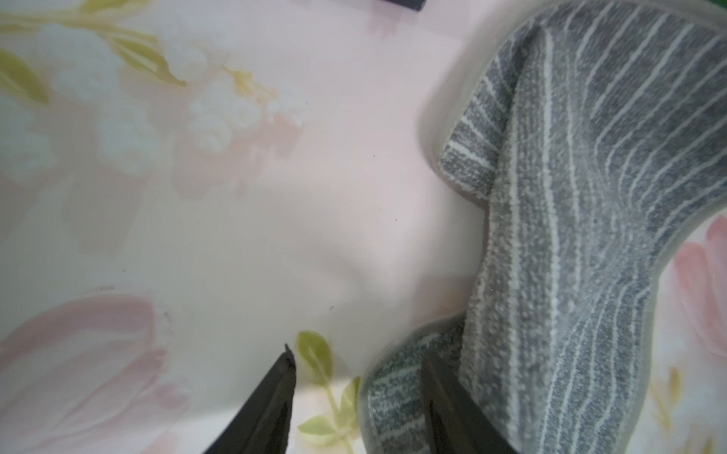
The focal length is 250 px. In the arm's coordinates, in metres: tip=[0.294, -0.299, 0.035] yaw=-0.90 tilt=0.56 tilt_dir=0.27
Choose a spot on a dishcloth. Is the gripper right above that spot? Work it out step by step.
Dishcloth: at (590, 196)
Spot straight below the gripper: (349, 343)
Gap right in the image ~ 0.093 m
Gap up in the image ~ 0.060 m
Image right, in the arm's axes = (cos(yaw), sin(yaw)) = (cos(-0.90), sin(-0.90)) = (0.622, -0.783)
Image up, in the arm's axes = (-sin(yaw), cos(yaw)) = (0.783, 0.622)
Move = gap right * image right + gap up * image up = 0.093 * (0.622, -0.783) + 0.060 * (0.783, 0.622) = (0.105, -0.035) m
Target = tip + move = (0.294, -0.299) + (0.105, -0.035) = (0.399, -0.334) m
Distance to move = sqrt(0.105**2 + (-0.035)**2) = 0.111 m
Lined up (within 0.02 m)? 0.111 >= 0.02, so no
